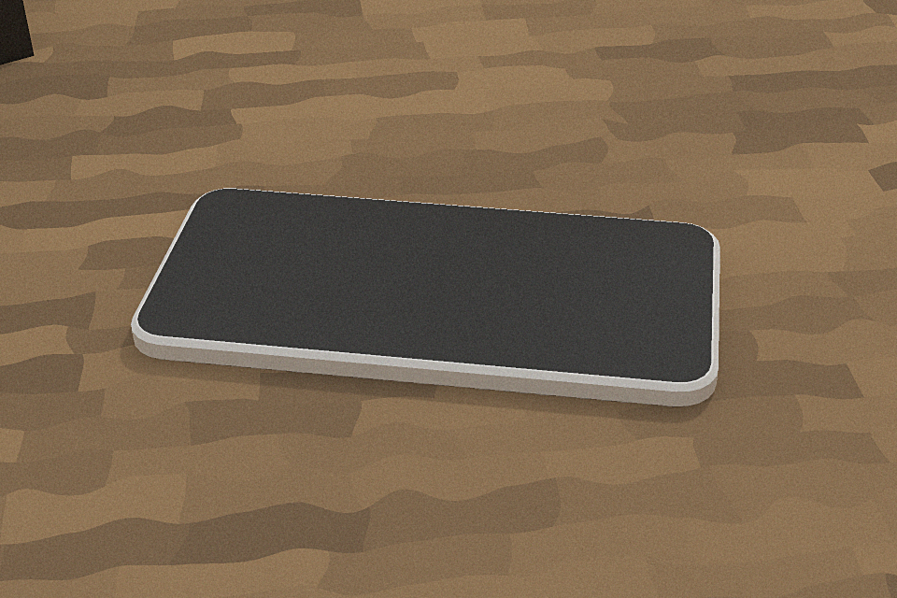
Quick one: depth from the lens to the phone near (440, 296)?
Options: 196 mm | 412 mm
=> 412 mm
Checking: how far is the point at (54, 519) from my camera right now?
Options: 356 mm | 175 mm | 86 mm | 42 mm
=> 356 mm
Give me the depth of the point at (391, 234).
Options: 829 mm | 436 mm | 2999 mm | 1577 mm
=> 436 mm
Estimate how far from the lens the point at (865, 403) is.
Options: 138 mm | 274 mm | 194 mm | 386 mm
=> 386 mm
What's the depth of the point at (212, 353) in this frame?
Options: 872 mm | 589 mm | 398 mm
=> 398 mm
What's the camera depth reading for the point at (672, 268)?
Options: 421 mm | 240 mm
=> 421 mm
